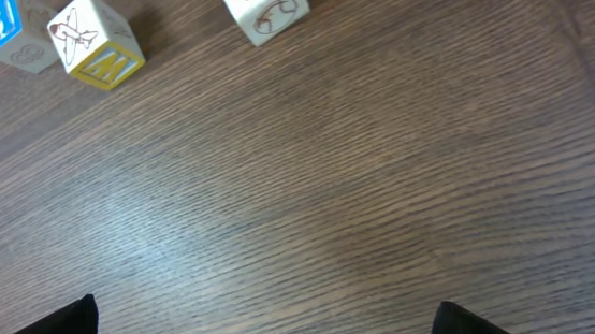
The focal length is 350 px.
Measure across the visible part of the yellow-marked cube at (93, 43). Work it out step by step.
Real size ≈ 4.2 cm
Opposite edges: (64, 67), (125, 19)
Size in pixels = √((125 − 64)² + (67 − 19)²) = 78 px
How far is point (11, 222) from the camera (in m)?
0.223
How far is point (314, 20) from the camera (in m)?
0.166
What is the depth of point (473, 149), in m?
0.144
